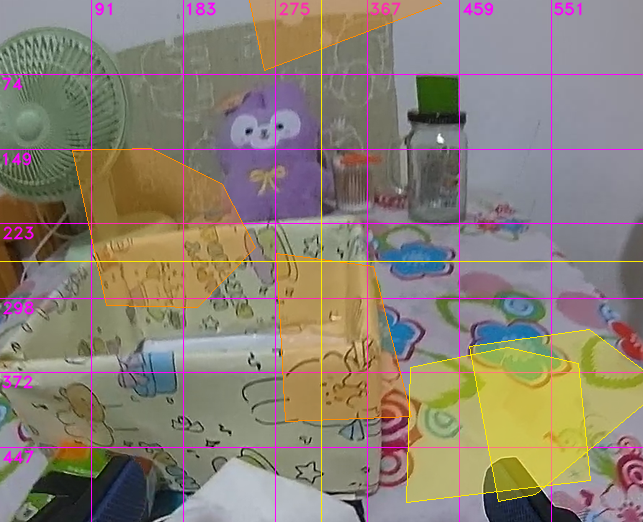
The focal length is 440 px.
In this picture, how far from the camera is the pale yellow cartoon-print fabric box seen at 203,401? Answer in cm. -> 17.6 cm
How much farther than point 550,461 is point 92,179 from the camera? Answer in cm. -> 26.4 cm
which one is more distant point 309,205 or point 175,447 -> point 309,205
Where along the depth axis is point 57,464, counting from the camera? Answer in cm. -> 16.7 cm
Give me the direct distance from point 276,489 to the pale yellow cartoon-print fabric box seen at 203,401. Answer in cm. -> 5.0 cm
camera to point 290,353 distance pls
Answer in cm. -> 16.7 cm
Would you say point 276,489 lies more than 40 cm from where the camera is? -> nope
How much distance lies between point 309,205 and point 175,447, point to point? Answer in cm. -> 39.2 cm
